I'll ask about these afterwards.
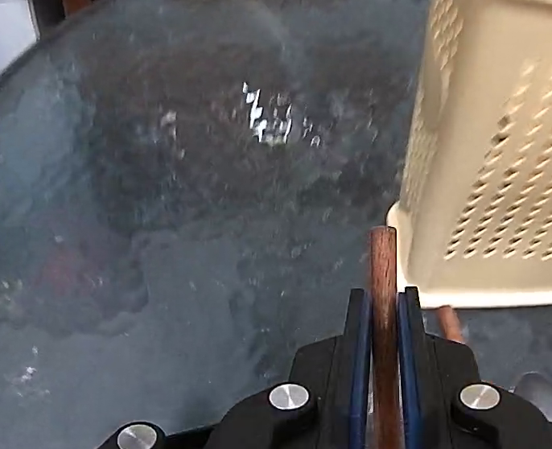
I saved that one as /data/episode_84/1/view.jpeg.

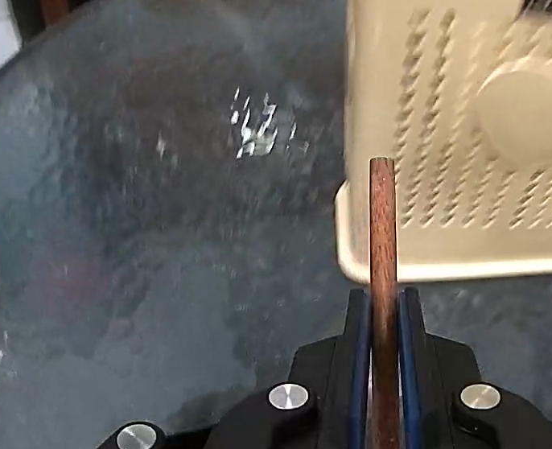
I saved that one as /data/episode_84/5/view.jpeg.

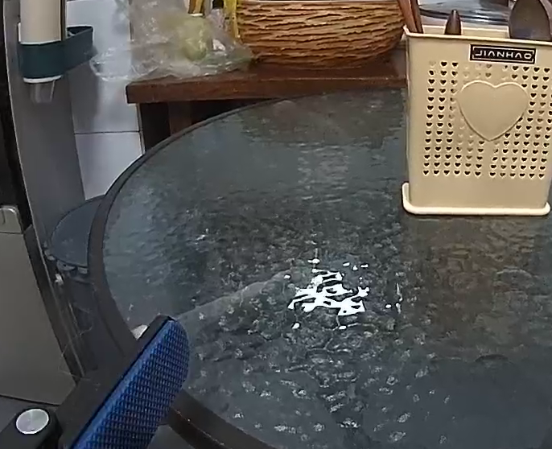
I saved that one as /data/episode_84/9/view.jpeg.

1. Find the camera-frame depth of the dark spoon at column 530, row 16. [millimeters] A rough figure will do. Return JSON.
{"result_mm": 354}
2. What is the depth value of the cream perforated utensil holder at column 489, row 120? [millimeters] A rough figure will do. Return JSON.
{"result_mm": 360}
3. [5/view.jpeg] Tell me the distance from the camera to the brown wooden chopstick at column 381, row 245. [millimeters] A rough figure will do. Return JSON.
{"result_mm": 116}
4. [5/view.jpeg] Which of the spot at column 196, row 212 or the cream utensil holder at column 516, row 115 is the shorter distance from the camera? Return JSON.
{"result": "cream utensil holder at column 516, row 115"}
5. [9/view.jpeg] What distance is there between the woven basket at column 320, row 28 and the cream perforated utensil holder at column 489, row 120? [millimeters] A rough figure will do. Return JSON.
{"result_mm": 610}
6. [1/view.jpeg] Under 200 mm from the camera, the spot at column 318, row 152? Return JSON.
{"result": false}
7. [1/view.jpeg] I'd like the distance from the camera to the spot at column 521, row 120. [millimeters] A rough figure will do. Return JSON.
{"result_mm": 128}
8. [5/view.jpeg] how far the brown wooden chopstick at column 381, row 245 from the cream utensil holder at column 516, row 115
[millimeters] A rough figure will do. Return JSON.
{"result_mm": 72}
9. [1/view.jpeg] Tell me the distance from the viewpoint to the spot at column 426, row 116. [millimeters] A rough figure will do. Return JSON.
{"result_mm": 172}
